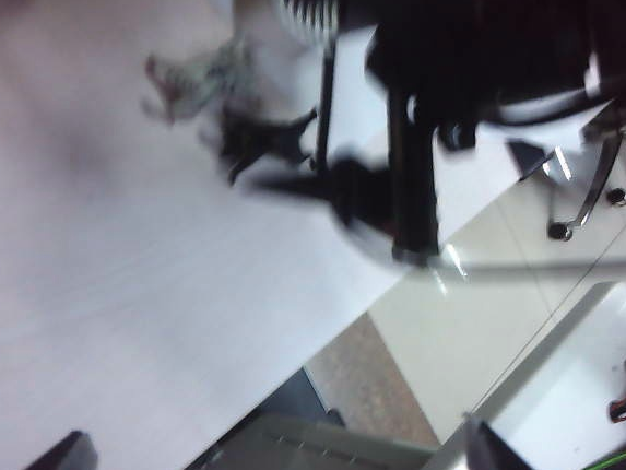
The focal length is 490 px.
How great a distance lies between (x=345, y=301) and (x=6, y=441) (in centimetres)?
18.2

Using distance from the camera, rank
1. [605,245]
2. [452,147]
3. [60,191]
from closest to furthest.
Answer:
[452,147] → [60,191] → [605,245]

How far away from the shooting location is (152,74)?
0.259m

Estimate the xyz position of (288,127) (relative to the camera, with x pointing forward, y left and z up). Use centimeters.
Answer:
(27.8, 1.3, 6.0)

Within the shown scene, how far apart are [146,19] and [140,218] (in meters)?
0.104

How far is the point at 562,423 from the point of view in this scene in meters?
0.395

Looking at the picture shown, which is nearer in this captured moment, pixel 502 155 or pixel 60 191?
pixel 60 191

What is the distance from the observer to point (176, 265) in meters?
0.253

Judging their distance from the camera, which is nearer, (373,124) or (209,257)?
(209,257)

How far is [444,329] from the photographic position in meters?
1.351

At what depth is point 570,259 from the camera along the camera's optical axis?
67.22 inches

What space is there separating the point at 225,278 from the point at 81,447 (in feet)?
0.575

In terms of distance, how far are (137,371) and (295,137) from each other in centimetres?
14.8

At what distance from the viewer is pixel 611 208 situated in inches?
74.39

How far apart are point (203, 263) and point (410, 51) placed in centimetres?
14.5

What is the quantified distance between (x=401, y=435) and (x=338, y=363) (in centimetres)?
27.2

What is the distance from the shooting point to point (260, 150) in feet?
0.890

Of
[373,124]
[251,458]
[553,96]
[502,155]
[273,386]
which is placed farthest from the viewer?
[251,458]

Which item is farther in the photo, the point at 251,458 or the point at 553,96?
the point at 251,458

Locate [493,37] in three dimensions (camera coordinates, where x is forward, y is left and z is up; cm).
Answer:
(17.3, -6.3, 6.9)

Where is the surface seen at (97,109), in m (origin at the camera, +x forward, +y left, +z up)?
(0.243, 0.103, 0.060)

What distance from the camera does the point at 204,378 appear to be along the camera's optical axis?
254 millimetres

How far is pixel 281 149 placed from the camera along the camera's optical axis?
0.278 metres
